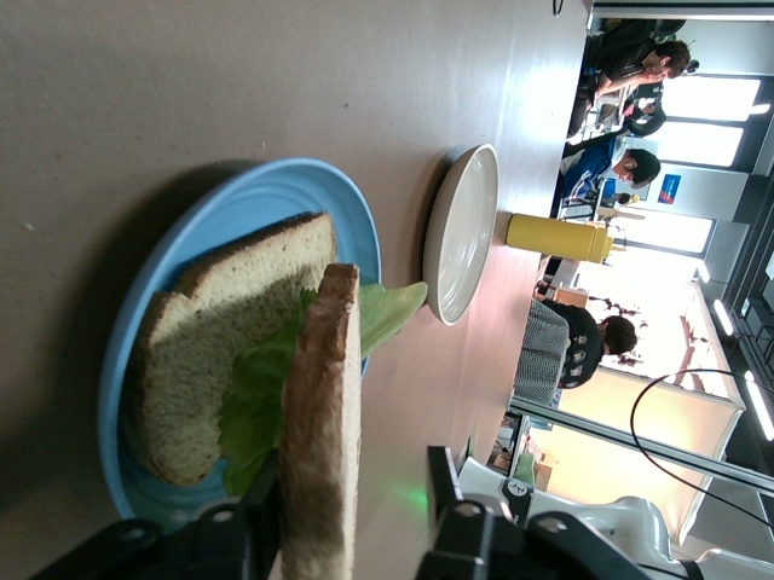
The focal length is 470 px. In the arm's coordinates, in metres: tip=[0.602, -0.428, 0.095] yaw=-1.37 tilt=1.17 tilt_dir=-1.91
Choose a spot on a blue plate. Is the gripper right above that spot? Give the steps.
Blue plate: at (278, 190)
Going straight down, the gripper lands at: (183, 397)
Offset right in the image: about 0.092 m
Offset up in the image: about 0.058 m
Image right, in the arm's axes = (cos(yaw), sin(yaw)) = (cos(-1.37), sin(-1.37)) = (0.199, -0.980)
Image up, in the arm's axes = (-sin(yaw), cos(yaw)) = (0.980, 0.199)
Move = offset right * image right + offset up * image up = 0.092 * (0.199, -0.980) + 0.058 * (0.980, 0.199) = (0.075, -0.079) m
Target = tip + move = (0.602, -0.428) + (0.075, -0.079) = (0.677, -0.507) m
Distance to move = sqrt(0.075^2 + (-0.079)^2) = 0.109 m
Lined up (within 0.02 m)? 0.109 >= 0.02, so no
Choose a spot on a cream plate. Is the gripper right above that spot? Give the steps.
Cream plate: at (463, 214)
Going straight down, the gripper lands at: (183, 397)
Offset right in the image: about 0.404 m
Offset up in the image: about -0.079 m, ignoring height (the point only appears above the landing spot because of the viewpoint)
Image right, in the arm's axes = (cos(yaw), sin(yaw)) = (cos(-1.37), sin(-1.37)) = (0.199, -0.980)
Image up, in the arm's axes = (-sin(yaw), cos(yaw)) = (0.980, 0.199)
Move = offset right * image right + offset up * image up = 0.404 * (0.199, -0.980) + (-0.079) * (0.980, 0.199) = (0.003, -0.412) m
Target = tip + move = (0.602, -0.428) + (0.003, -0.412) = (0.605, -0.840) m
Distance to move = sqrt(0.003^2 + (-0.412)^2) = 0.412 m
Lined up (within 0.02 m)? 0.412 >= 0.02, so no
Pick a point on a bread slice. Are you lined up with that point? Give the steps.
Bread slice: at (237, 293)
Going straight down, the gripper lands at: (183, 397)
Offset right in the image: about 0.043 m
Offset up in the image: about 0.027 m
Image right, in the arm's axes = (cos(yaw), sin(yaw)) = (cos(-1.37), sin(-1.37)) = (0.199, -0.980)
Image up, in the arm's axes = (-sin(yaw), cos(yaw)) = (0.980, 0.199)
Move = offset right * image right + offset up * image up = 0.043 * (0.199, -0.980) + 0.027 * (0.980, 0.199) = (0.035, -0.037) m
Target = tip + move = (0.602, -0.428) + (0.035, -0.037) = (0.637, -0.465) m
Distance to move = sqrt(0.035^2 + (-0.037)^2) = 0.051 m
Lined up (within 0.02 m)? 0.051 >= 0.02, so no
